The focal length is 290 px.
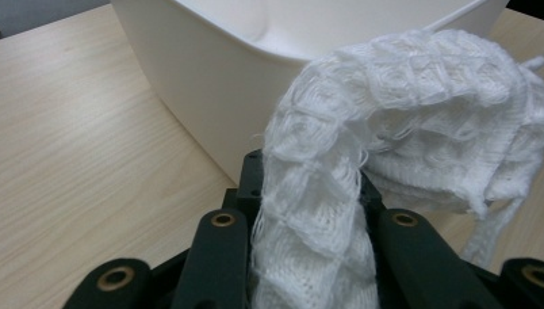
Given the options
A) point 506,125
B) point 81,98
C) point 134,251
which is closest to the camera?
point 506,125

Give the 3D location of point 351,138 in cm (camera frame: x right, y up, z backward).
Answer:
(2.0, 0.4, -7.6)

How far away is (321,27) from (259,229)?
31.0cm

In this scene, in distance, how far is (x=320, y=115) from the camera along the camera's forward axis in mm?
74

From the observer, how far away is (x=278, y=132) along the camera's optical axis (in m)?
0.078

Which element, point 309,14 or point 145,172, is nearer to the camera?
point 145,172

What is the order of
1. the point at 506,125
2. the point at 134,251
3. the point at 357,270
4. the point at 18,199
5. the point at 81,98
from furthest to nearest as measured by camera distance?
the point at 81,98, the point at 18,199, the point at 134,251, the point at 506,125, the point at 357,270

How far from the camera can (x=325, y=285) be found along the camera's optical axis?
6.2cm

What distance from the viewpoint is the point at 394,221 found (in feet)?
0.238

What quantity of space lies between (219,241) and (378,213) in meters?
0.043

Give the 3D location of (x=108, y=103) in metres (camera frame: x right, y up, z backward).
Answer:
(-0.171, 0.053, -0.306)

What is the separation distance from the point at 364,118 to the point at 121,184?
0.747 ft

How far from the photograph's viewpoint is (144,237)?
8.52 inches

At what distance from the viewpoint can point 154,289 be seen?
6.6cm

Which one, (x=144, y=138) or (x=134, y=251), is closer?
(x=134, y=251)

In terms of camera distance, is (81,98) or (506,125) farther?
(81,98)

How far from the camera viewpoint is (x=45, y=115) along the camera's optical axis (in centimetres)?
29.6

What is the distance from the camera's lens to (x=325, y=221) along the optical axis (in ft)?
0.223

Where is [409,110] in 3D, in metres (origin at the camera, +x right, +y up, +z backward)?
(0.037, 0.012, -0.079)

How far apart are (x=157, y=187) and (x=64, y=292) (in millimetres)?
91

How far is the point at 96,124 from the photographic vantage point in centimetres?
28.8

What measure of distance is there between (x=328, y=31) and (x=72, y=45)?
323 millimetres

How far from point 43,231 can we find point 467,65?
0.279 metres
